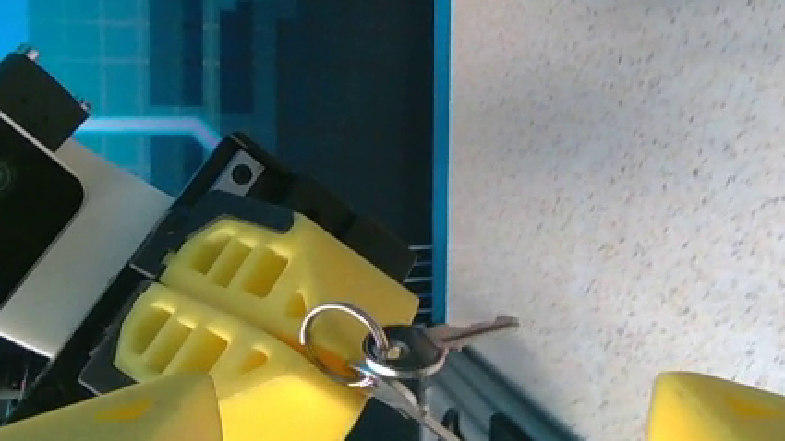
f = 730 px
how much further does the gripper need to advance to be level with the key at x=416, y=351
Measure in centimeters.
3.3 cm
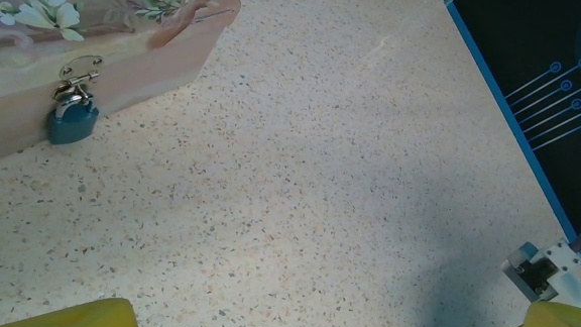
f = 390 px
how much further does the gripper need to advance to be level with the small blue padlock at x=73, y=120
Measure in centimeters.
13.9 cm
